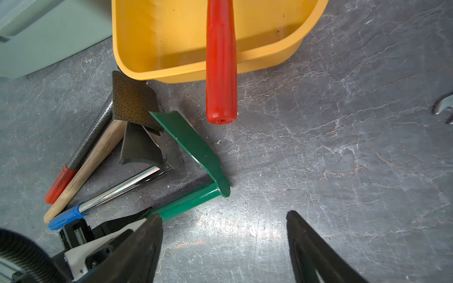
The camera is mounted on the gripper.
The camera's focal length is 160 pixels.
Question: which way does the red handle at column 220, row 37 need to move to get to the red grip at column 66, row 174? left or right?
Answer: left

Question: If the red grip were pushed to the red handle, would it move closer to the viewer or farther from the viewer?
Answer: closer

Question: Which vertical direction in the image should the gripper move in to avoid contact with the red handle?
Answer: down

